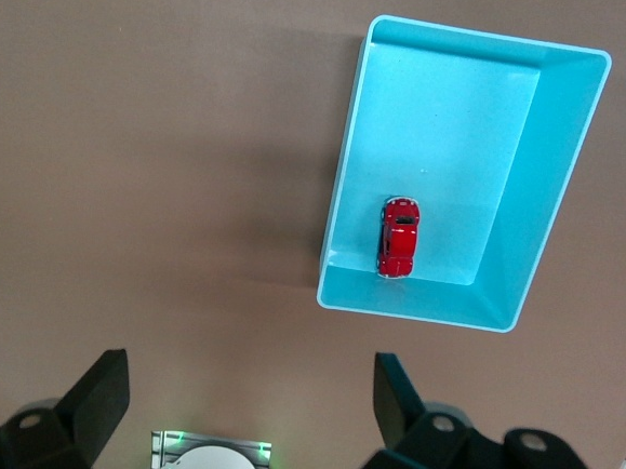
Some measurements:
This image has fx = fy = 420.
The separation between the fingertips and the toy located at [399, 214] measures 41 cm.
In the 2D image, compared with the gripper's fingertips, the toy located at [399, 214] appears higher.
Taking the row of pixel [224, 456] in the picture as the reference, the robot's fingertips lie above it.
